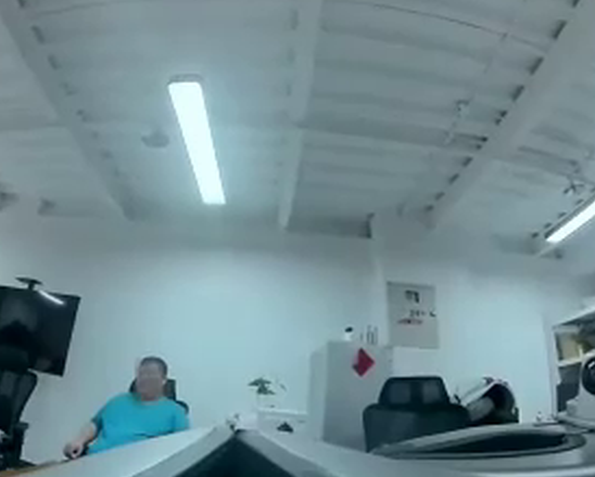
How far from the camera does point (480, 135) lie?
2.357 m

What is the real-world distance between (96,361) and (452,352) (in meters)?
3.144

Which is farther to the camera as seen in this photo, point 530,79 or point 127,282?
point 127,282

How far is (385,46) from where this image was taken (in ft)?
5.901

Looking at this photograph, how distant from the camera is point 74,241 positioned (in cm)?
295.8

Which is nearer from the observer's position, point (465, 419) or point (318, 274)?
point (465, 419)

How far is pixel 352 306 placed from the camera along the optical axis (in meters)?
2.996

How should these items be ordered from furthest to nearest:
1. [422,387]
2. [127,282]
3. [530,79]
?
1. [127,282]
2. [530,79]
3. [422,387]

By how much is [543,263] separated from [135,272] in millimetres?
4435

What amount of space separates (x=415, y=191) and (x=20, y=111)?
11.573ft

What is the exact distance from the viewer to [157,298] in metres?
2.788

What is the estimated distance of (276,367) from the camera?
2632 mm

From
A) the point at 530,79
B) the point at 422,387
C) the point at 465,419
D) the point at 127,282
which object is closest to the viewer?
the point at 465,419

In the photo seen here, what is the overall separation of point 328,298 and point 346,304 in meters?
0.172

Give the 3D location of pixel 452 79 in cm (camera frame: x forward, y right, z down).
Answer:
(196.1, 101.9, -102.6)

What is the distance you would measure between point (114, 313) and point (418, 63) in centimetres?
310.1

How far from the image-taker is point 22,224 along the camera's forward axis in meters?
2.972

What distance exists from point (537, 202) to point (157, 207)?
3.929 meters

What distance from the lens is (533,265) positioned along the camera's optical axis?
335.5cm

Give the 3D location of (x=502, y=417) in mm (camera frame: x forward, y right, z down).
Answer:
(1362, 1021, 844)

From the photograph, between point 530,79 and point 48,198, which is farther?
point 48,198

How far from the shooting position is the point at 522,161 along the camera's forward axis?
2324 millimetres

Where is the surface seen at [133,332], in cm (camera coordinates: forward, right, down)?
(259.5, -144.5, 84.4)
